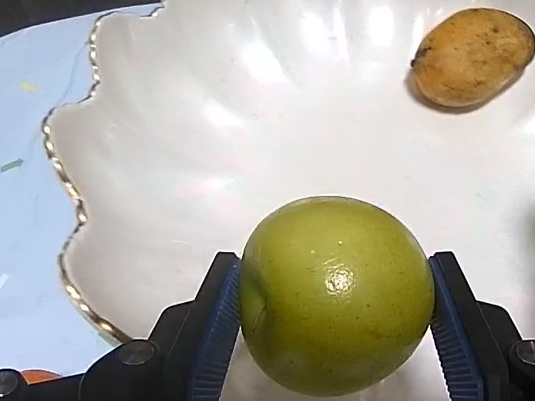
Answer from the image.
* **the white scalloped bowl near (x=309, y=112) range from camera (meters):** 0.25
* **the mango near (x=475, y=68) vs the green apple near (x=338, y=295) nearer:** green apple
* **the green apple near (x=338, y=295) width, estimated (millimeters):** 42
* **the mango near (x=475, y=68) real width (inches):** 2
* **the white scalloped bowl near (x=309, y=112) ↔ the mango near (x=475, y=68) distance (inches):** 4
